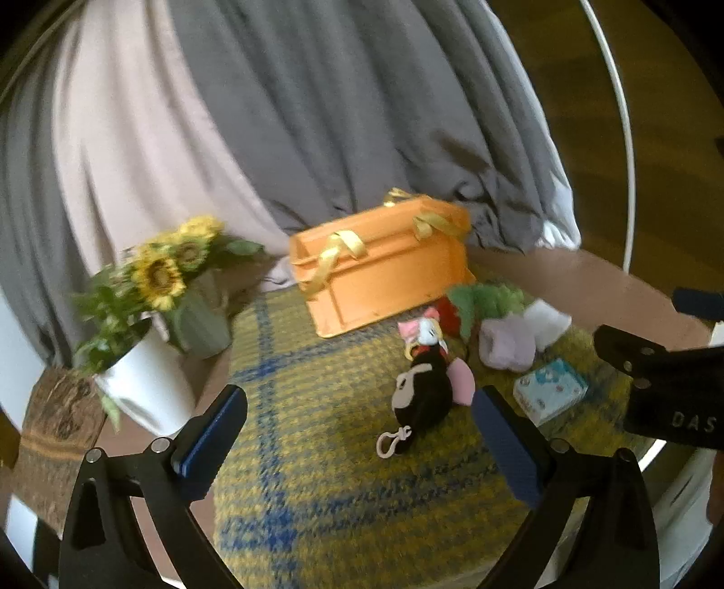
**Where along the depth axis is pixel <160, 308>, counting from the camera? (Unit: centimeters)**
Around 36 centimetres

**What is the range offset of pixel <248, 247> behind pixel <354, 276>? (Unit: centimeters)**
Around 15 centimetres

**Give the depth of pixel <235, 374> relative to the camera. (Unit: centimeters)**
Around 43 centimetres

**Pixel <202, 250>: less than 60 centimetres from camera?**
Yep

